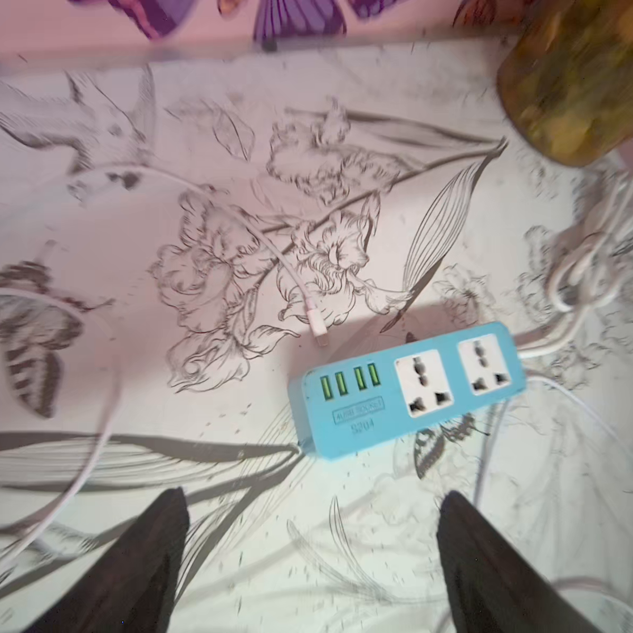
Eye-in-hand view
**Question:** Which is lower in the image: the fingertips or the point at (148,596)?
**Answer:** The point at (148,596)

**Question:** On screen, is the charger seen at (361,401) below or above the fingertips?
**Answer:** Above

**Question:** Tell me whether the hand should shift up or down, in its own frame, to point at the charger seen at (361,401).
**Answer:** Down

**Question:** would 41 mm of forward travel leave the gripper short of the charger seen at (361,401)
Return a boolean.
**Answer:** True

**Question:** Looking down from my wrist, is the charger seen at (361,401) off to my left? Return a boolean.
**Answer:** False

